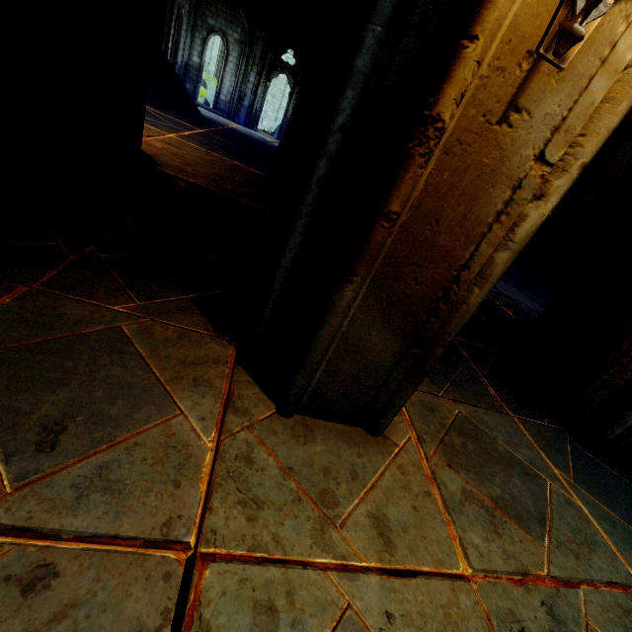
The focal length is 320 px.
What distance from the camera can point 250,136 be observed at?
12.6 meters

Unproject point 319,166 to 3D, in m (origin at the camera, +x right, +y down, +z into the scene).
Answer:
(0.01, -0.61, 1.29)

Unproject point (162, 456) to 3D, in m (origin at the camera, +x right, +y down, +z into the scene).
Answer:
(-0.58, 0.53, 1.19)

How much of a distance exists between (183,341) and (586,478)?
2.81 metres

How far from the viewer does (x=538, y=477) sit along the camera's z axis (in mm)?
1979

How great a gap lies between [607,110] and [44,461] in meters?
2.11

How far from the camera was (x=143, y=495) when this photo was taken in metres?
1.06

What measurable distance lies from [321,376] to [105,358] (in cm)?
100

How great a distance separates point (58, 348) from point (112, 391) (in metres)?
0.34

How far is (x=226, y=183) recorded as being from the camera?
4820mm

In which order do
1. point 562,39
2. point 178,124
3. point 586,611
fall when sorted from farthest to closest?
point 178,124 → point 586,611 → point 562,39

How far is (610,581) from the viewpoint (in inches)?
60.4

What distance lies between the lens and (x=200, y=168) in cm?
496

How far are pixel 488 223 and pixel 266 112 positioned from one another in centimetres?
4042

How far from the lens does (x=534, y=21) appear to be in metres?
0.88

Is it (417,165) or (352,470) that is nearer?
(417,165)

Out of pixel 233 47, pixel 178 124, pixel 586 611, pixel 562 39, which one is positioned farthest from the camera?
pixel 233 47

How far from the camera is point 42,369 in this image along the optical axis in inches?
50.6

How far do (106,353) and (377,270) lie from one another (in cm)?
129

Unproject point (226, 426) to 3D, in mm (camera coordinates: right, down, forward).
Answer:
(-402, 495, 1421)

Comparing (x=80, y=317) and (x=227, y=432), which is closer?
(x=227, y=432)

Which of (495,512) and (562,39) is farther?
(495,512)

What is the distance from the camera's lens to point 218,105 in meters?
15.1
